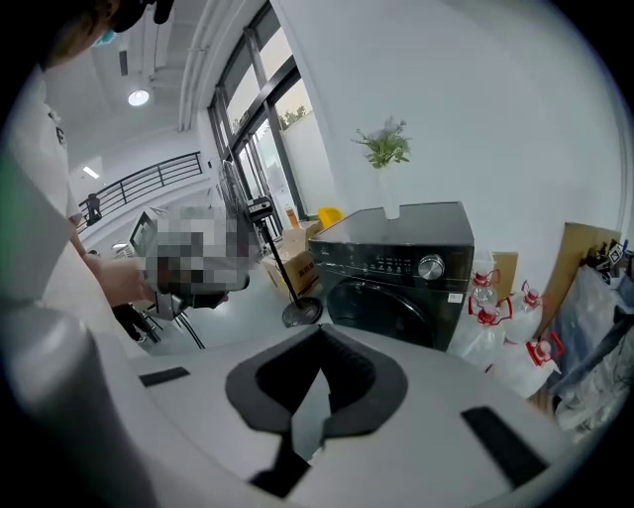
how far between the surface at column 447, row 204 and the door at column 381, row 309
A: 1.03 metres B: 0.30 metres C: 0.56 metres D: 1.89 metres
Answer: C
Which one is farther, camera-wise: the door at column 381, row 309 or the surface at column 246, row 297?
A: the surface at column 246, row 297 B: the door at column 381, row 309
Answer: A
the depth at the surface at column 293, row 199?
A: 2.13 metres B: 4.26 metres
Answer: A
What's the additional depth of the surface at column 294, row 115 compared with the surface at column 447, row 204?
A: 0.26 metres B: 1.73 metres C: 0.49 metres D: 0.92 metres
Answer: D
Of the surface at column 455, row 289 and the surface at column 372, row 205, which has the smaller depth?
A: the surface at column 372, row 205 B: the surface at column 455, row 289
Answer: B
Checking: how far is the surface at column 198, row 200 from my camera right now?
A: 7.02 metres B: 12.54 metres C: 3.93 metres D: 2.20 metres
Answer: C
